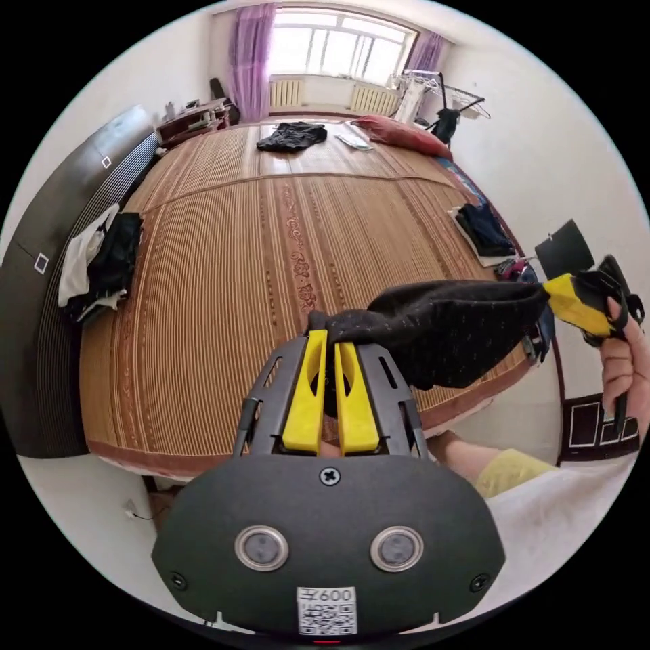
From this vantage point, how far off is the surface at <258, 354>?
59.2 centimetres
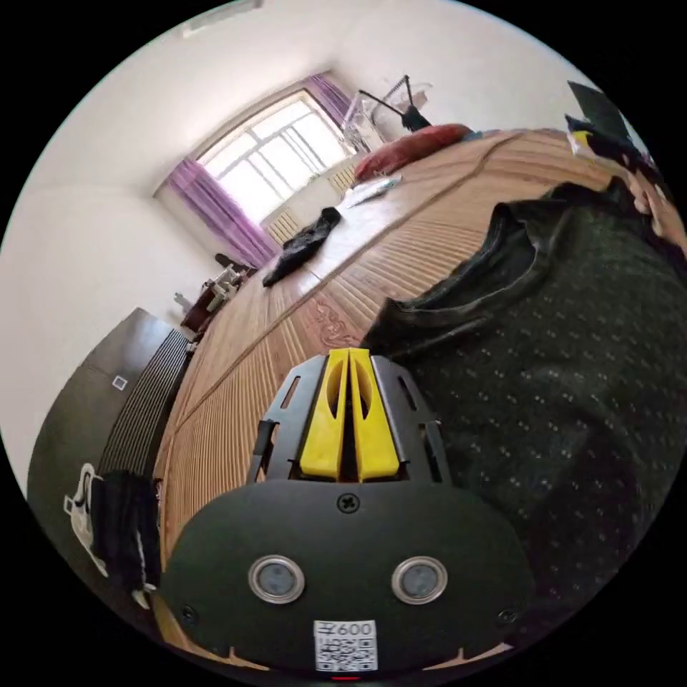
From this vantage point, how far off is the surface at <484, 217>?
28.4 centimetres
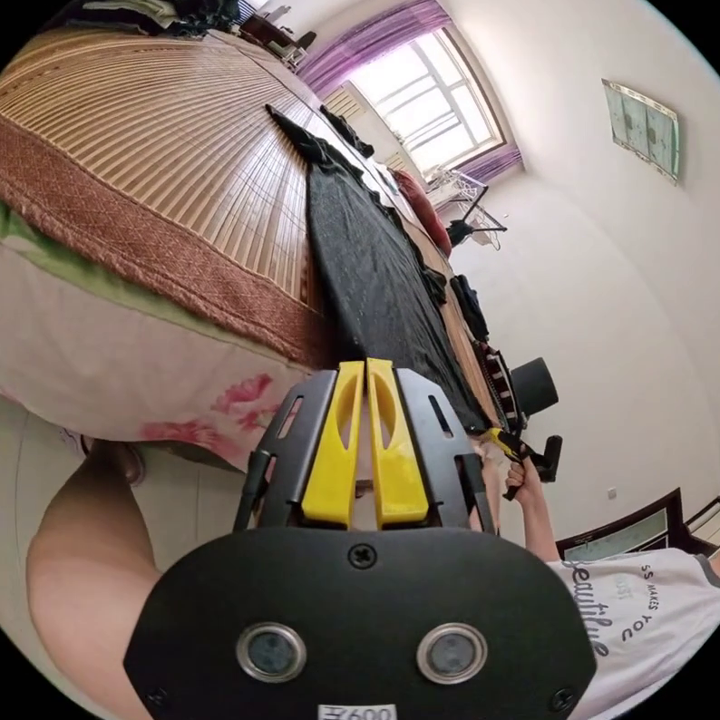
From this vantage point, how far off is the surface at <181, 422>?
28.0 centimetres
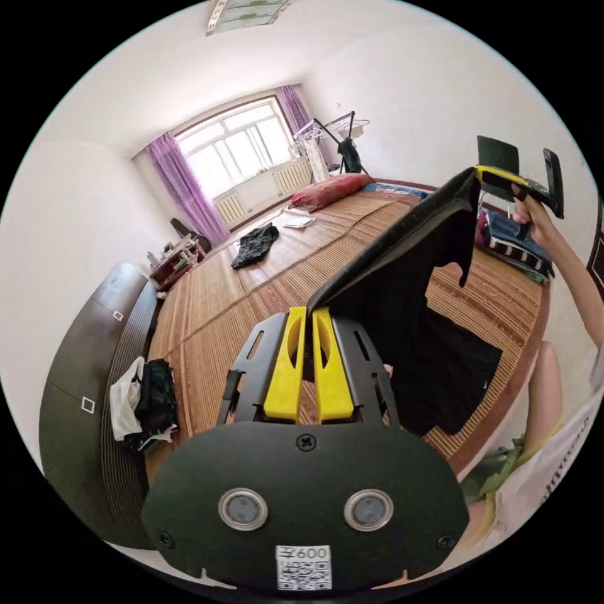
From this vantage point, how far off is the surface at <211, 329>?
101.1 centimetres
